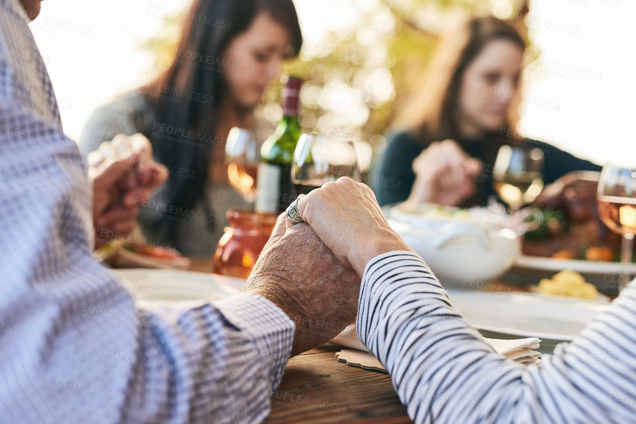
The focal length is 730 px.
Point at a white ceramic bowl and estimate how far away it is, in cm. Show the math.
Pixel: (458, 244)
Edge pixels: (389, 222), (514, 260)
Span in pixels = √((514 - 389)² + (260 - 222)²) = 131 px
Real span ≈ 19.7 cm
Depth = focal length · real span / span in pixels = 730 · 19.7 / 131 = 109.8 cm
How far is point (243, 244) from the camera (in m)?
1.09
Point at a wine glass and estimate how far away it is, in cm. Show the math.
Pixel: (242, 162)
Edge pixels: (238, 127), (247, 202)
Span in pixels = √((247 - 238)² + (202 - 127)²) = 76 px
Real span ≈ 14.0 cm
Depth = focal length · real span / span in pixels = 730 · 14.0 / 76 = 134.5 cm
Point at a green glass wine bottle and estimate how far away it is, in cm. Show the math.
Pixel: (279, 154)
Edge pixels: (268, 212), (295, 78)
Span in pixels = √((295 - 268)² + (212 - 78)²) = 137 px
Real span ≈ 22.4 cm
Depth = focal length · real span / span in pixels = 730 · 22.4 / 137 = 119.4 cm
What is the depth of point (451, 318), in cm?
73.4
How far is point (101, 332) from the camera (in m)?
0.66
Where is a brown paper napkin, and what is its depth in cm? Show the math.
Pixel: (371, 362)
Edge pixels: (337, 352), (539, 352)
Span in pixels = 539 - 337 = 202 px
Real span ≈ 22.1 cm
Depth = focal length · real span / span in pixels = 730 · 22.1 / 202 = 79.9 cm
